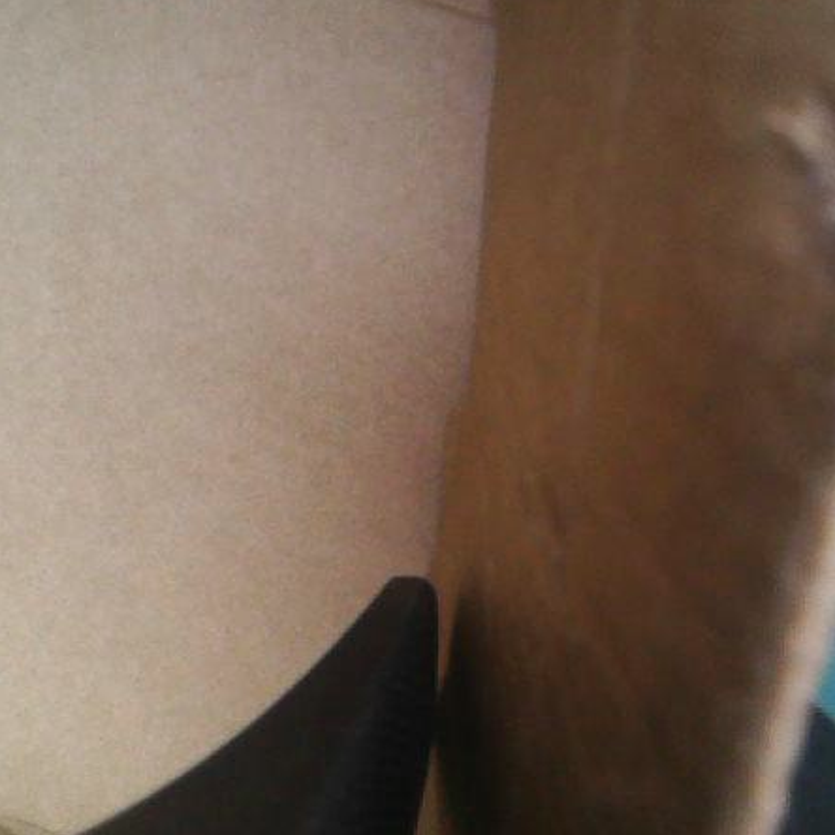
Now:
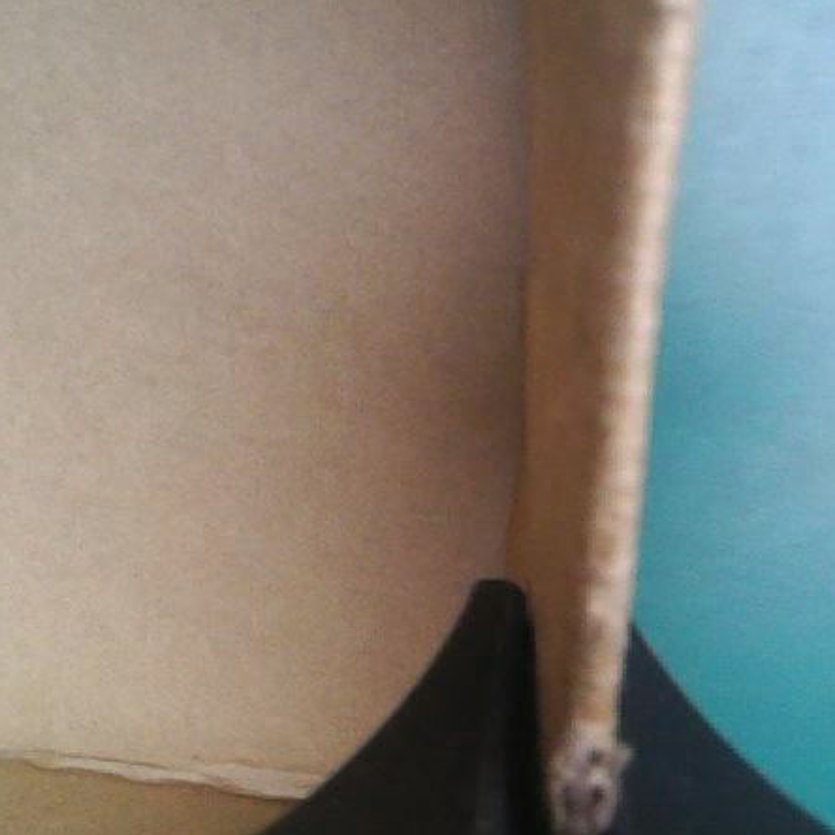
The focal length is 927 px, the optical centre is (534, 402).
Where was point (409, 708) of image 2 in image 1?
on the gripper
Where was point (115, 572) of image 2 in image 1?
hidden
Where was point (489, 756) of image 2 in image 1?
on the gripper
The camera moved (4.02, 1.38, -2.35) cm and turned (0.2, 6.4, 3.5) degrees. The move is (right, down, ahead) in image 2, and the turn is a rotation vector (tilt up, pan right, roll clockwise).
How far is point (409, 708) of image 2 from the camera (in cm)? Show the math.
Same point in image 1: it moves with the camera, so can't triangulate
Depth by eye ≈ 8.6 cm
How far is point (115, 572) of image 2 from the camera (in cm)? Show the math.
Same point in image 1: hidden, so can't triangulate
Depth by eye ≈ 17.7 cm
